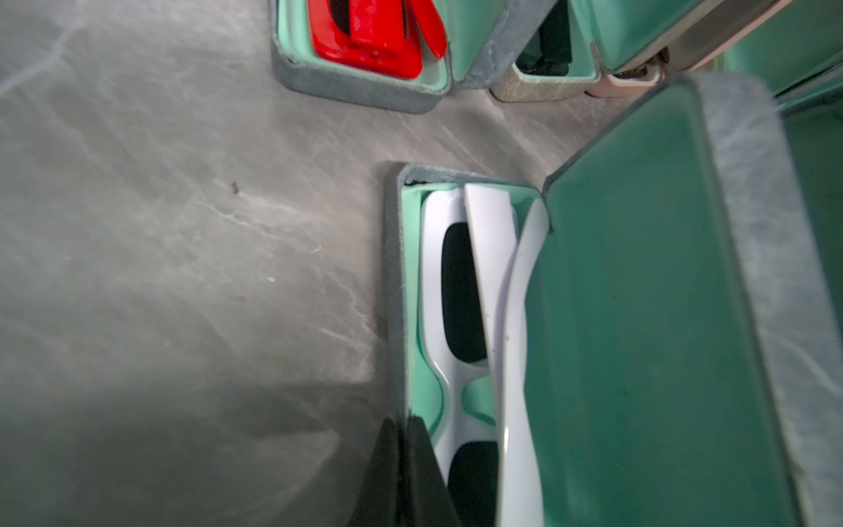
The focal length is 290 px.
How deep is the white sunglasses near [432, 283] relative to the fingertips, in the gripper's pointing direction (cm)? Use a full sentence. The along-axis distance from the fingertips to the white sunglasses near [432, 283] works out to 2.4 centimeters.
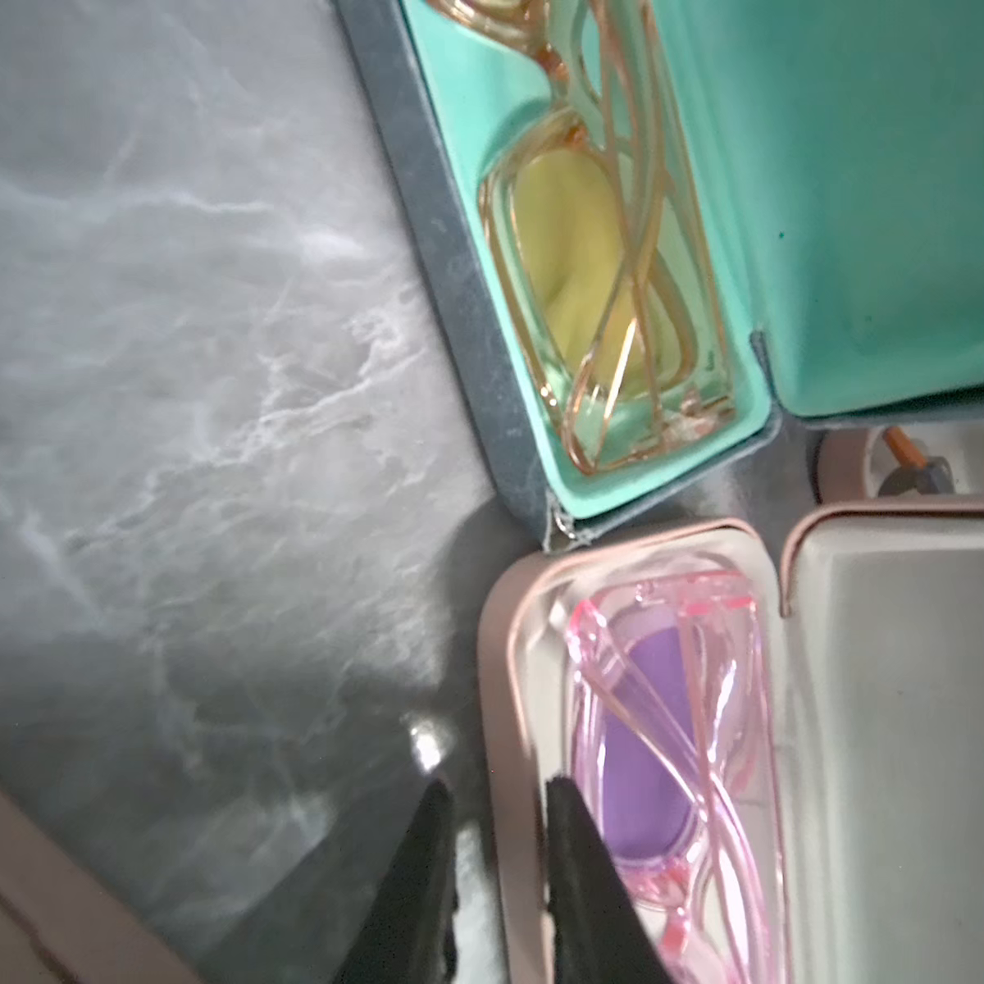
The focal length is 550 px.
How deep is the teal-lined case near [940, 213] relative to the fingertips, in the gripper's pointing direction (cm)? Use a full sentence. The along-axis distance from the fingertips to the teal-lined case near [940, 213] works out to 3.0 centimeters.
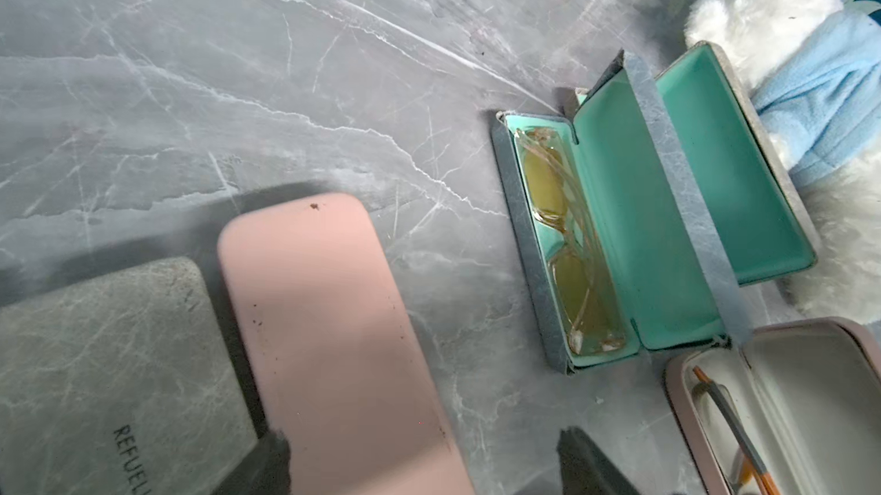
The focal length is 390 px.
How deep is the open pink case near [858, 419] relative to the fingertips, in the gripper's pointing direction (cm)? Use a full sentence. The along-axis distance from the fingertips to the open pink case near [858, 419] works out to 9.3 centimeters.
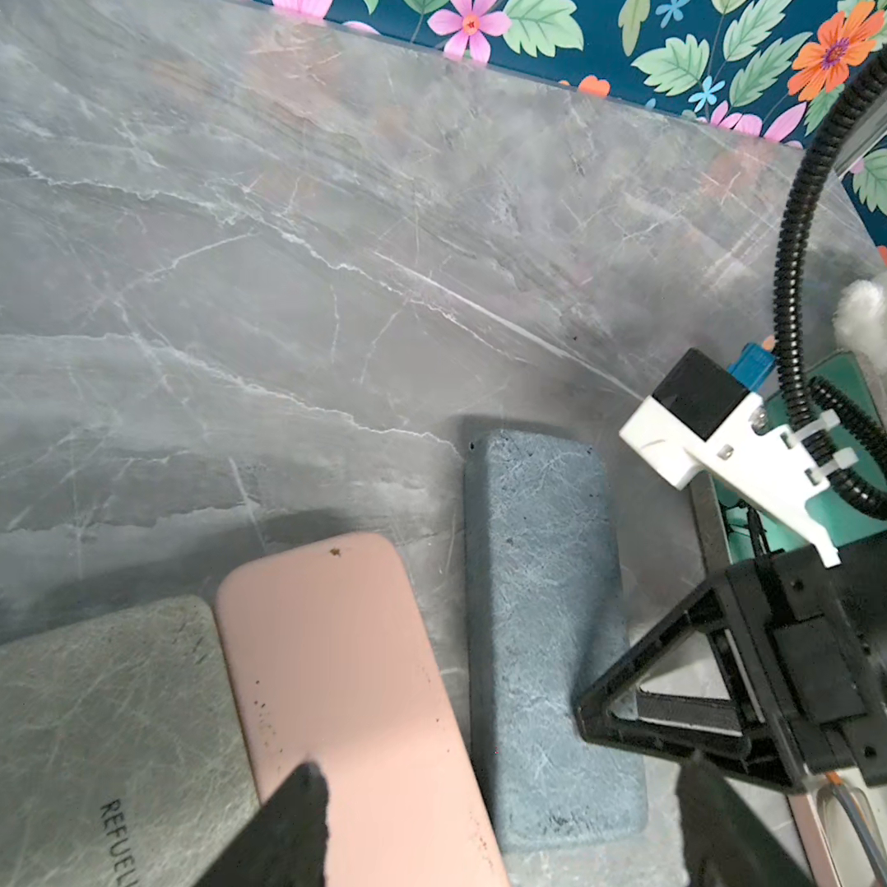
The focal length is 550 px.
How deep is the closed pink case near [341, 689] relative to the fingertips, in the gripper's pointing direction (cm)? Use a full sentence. The along-axis distance from the fingertips to the closed pink case near [341, 689] works out to 7.7 centimeters.
